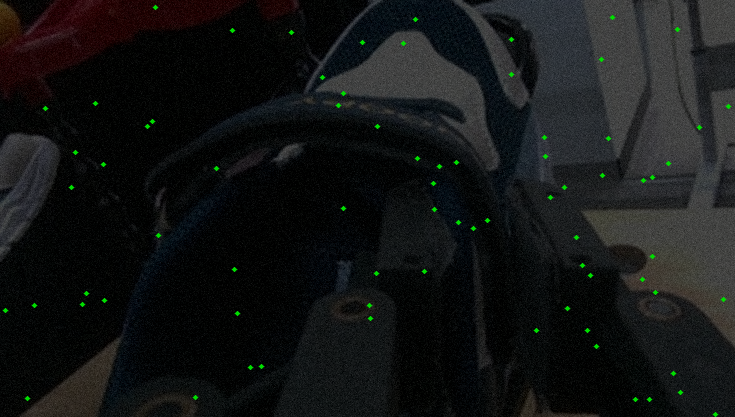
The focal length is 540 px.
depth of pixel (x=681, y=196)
1.53m
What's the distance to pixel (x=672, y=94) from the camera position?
2.11m
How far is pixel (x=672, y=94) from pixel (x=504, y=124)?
2.38m
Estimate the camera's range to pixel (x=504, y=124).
0.14m
